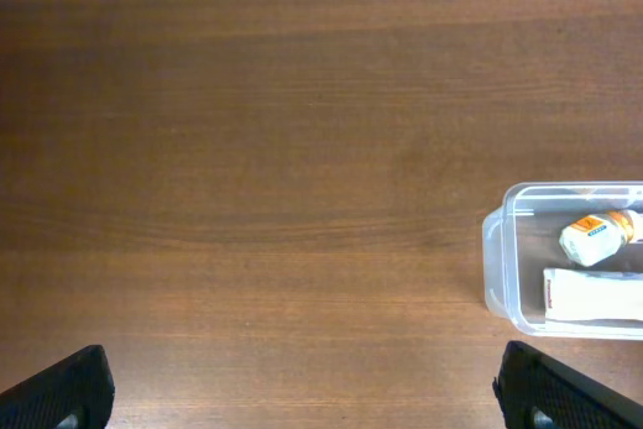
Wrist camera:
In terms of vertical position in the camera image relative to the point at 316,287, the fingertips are further down.
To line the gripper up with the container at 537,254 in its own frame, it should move 24.9 cm right and 15.1 cm down.
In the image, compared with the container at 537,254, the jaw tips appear lower.
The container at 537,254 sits 42.5 cm from the gripper's fingertips.
